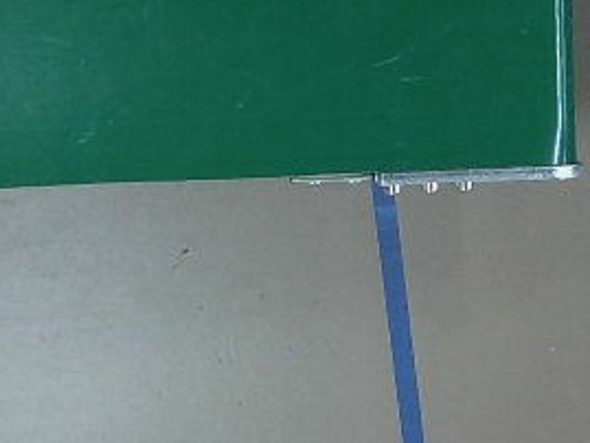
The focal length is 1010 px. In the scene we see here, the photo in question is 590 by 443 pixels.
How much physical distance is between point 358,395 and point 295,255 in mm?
73

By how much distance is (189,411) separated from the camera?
492mm

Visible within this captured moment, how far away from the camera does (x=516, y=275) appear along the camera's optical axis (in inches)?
18.47

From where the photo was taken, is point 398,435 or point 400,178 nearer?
point 400,178

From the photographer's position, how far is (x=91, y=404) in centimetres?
49.4

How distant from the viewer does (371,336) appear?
18.87 inches

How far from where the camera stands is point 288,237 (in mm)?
473

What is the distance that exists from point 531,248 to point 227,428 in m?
0.165

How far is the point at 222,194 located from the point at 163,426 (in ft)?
0.369

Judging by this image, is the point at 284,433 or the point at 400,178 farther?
the point at 284,433

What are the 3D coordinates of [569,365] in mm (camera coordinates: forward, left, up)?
(476, -129, -68)

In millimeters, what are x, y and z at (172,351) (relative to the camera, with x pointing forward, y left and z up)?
(487, 55, -59)

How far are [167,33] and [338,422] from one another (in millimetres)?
205

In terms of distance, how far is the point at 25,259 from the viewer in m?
0.482

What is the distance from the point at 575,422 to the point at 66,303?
0.243 metres

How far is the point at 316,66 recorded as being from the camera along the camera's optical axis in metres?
0.385

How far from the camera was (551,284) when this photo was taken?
0.469 metres

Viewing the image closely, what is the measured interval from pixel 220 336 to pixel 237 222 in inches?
2.13

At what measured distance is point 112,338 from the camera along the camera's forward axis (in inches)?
19.18

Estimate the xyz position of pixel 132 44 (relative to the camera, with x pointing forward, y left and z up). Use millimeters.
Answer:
(389, 61, 67)

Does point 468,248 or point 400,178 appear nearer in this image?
point 400,178
